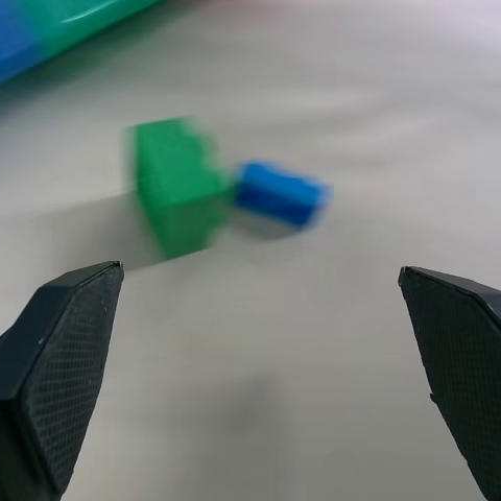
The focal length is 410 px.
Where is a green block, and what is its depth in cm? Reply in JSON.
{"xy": [184, 190], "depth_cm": 12.9}
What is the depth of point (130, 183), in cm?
16.7
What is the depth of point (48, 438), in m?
0.062
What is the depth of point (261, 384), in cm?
11.7
